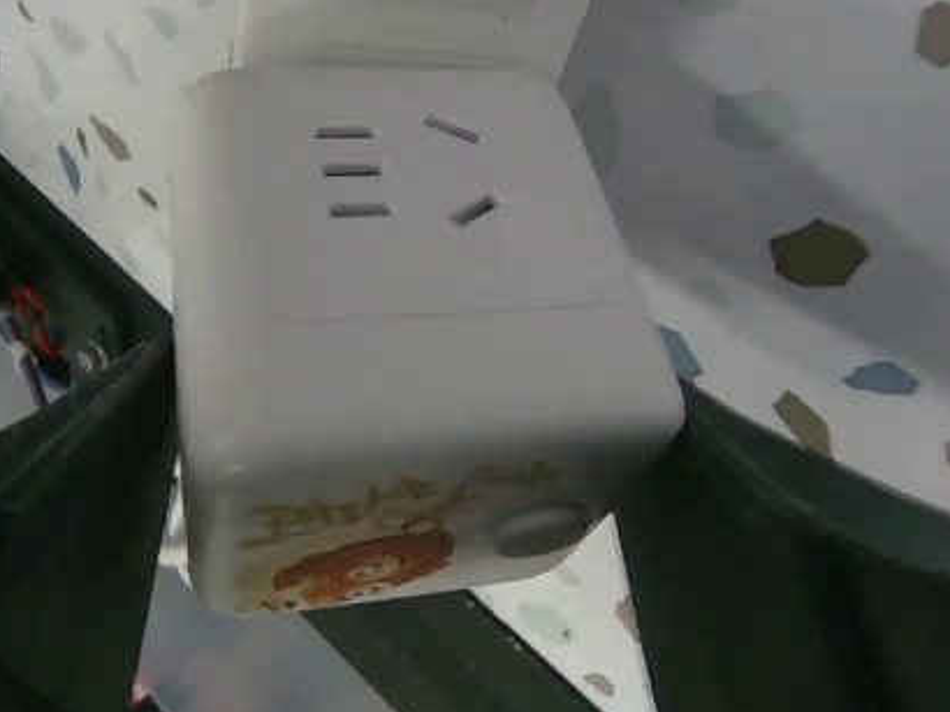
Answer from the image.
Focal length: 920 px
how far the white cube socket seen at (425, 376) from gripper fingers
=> 4.8 cm
